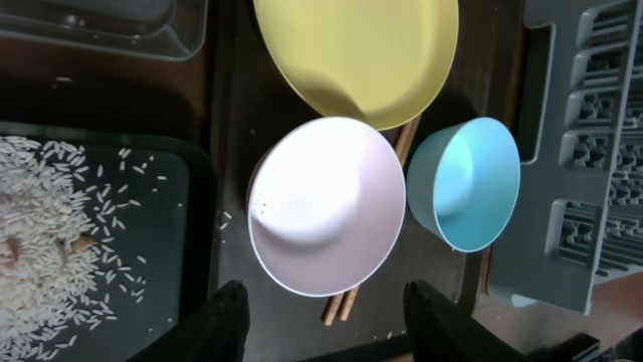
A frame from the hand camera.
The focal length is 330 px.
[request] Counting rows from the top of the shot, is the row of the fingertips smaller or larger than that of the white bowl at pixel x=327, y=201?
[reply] Larger
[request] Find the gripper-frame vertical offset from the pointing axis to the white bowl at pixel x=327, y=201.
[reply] Down: 6 cm
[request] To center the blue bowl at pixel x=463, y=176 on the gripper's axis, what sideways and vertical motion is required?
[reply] Right: 14 cm; down: 7 cm
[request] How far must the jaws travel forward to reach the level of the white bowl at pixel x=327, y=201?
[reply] 16 cm
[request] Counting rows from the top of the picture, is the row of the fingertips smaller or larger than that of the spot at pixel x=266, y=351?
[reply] Smaller
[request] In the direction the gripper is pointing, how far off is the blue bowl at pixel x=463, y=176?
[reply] 23 cm
